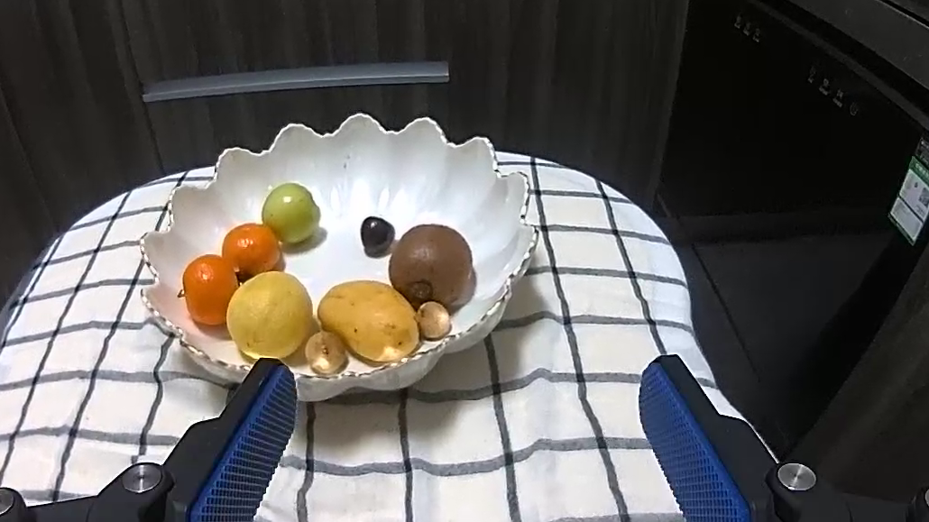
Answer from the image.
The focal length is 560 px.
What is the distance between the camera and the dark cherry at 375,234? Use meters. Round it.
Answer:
0.43 meters
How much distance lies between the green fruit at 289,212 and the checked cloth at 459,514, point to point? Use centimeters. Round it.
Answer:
27 centimeters
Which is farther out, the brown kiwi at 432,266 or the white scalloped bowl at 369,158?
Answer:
the white scalloped bowl
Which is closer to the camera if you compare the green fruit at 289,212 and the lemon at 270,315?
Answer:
the lemon
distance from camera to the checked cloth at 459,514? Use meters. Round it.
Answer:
0.28 meters
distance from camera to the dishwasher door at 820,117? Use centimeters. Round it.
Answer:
52 centimeters
